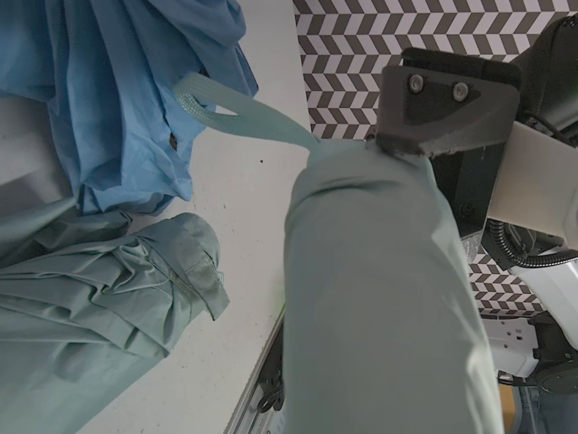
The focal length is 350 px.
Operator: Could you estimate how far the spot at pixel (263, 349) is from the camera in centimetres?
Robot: 45.0
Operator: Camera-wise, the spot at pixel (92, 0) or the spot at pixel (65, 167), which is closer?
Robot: spot at pixel (92, 0)
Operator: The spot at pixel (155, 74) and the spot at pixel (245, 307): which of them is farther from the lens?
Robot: spot at pixel (245, 307)
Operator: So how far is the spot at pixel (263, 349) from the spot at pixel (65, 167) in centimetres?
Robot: 30.5
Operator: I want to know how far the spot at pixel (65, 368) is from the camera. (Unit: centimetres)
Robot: 16.4
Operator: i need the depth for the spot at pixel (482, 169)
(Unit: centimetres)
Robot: 16.3
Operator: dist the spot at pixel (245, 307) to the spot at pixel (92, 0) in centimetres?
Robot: 30.5
